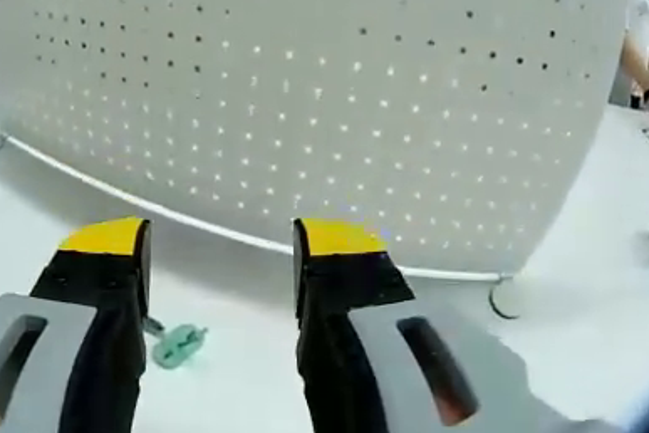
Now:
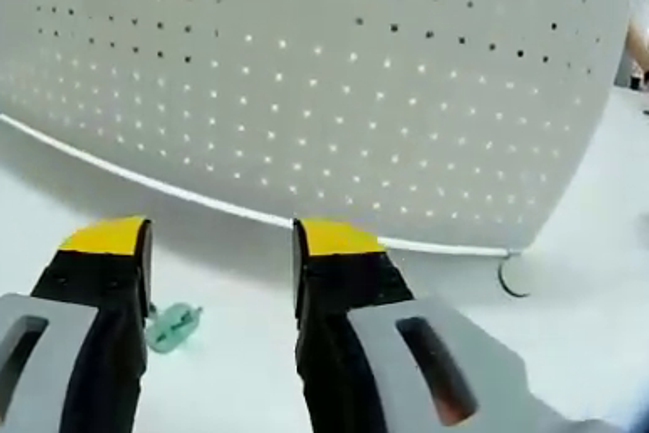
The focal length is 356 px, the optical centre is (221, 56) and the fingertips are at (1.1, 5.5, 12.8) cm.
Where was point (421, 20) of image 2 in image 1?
[415, 61]
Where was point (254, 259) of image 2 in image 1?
[255, 282]
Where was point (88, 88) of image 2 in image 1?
[98, 117]
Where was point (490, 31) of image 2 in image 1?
[482, 73]
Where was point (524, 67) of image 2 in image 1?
[514, 105]
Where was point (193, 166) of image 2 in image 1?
[200, 196]
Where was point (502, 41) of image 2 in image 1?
[493, 82]
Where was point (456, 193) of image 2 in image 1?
[448, 223]
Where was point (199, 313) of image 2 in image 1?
[204, 334]
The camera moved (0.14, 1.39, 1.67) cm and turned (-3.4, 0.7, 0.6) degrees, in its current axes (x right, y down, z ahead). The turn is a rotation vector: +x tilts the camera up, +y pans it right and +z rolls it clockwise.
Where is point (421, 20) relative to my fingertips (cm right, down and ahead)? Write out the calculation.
Match in image 1: (415, 61)
Lens distortion: too large to triangulate
Estimated depth ≈ 21.2 cm
Right of the camera ≈ 13.5 cm
Down from the camera ≈ -2.4 cm
From the fingertips = (right, down, depth) − fingertips = (13.5, -2.4, 21.2) − (1.1, 5.5, 12.8) = (12.4, -7.9, 8.4) cm
Between the fingers? no
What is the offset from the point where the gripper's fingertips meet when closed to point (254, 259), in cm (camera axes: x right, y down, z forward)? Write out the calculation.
Match in image 1: (255, 282)
Lens distortion: too large to triangulate
Estimated depth ≈ 27.0 cm
Right of the camera ≈ 2.8 cm
Down from the camera ≈ 17.5 cm
From the fingertips = (right, down, depth) − fingertips = (2.8, 17.5, 27.0) − (1.1, 5.5, 12.8) = (1.7, 12.0, 14.2) cm
Between the fingers? no
